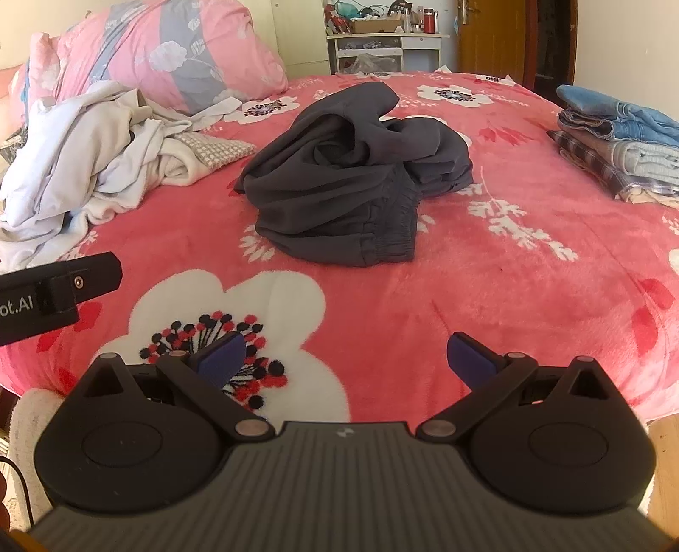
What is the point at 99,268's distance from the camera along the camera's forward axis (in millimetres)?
107

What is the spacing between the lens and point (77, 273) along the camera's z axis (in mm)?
93

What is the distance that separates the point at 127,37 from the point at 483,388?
1.110 m

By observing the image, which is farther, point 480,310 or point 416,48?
point 416,48

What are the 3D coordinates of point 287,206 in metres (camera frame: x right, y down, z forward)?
(-0.053, -0.051, 0.284)

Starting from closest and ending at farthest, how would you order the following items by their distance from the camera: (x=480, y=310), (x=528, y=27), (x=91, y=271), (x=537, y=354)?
(x=91, y=271)
(x=537, y=354)
(x=480, y=310)
(x=528, y=27)

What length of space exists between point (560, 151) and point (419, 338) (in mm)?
532

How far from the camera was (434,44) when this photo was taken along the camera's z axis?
1.794m

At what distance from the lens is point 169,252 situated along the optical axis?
1.099 ft

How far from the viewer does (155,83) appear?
685 millimetres

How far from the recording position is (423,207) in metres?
0.348

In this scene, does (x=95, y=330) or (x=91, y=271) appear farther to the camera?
(x=95, y=330)

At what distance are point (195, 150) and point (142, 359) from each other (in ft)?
1.336

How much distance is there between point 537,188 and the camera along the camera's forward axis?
0.383 meters

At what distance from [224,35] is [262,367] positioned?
980 millimetres

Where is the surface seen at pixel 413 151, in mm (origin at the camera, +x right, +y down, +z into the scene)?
(62, -100, 270)

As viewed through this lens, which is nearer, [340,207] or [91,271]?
[91,271]

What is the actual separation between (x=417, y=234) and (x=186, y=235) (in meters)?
0.276

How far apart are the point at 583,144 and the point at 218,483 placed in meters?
0.620

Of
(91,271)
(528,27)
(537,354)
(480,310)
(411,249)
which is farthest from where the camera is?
(528,27)

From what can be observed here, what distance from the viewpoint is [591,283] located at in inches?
9.18

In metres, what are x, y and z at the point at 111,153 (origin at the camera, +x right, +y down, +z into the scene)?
(-0.408, -0.191, 0.418)

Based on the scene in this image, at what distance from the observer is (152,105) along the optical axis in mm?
616
